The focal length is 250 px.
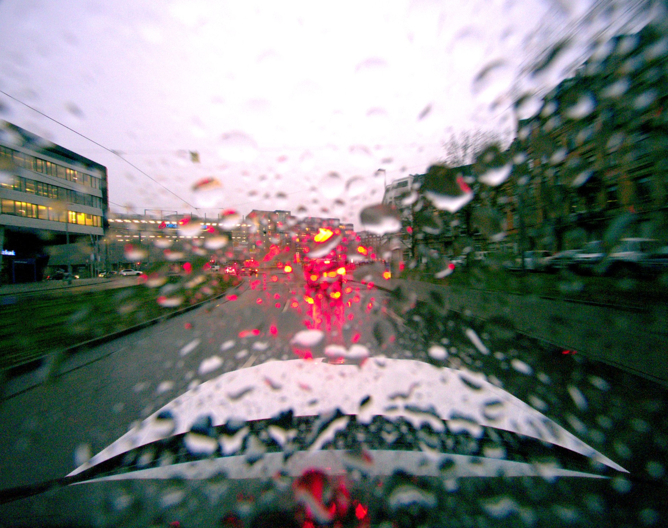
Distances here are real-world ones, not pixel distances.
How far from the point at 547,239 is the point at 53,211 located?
74.2 metres

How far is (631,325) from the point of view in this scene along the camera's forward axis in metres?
4.62

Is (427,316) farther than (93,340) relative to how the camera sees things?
Yes

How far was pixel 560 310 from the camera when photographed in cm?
602

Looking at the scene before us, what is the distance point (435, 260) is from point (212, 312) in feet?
76.9

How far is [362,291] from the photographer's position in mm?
13631

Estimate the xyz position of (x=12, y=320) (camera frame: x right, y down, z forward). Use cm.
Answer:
(-953, 167, 730)

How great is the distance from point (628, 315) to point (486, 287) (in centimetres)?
550

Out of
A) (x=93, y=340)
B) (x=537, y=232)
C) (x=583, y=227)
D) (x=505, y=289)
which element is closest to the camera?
(x=93, y=340)

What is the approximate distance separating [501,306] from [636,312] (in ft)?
8.21

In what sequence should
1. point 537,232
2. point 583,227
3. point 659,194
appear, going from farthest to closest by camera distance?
point 537,232, point 583,227, point 659,194

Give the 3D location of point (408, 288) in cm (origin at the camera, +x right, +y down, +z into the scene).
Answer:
(359, 131, 1280)

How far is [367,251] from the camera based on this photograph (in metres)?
28.2

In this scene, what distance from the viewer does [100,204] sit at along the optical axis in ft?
161

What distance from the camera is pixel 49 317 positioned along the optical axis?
25.6 feet

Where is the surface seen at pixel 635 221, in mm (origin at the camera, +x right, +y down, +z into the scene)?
(25196, -3475, 21193)

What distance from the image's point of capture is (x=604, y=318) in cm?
513

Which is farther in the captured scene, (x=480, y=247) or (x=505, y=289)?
(x=480, y=247)

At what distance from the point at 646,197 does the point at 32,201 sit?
74241mm

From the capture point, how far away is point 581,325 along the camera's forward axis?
488cm

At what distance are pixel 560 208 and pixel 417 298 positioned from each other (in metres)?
30.8

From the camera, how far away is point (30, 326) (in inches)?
257

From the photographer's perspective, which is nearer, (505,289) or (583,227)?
(505,289)
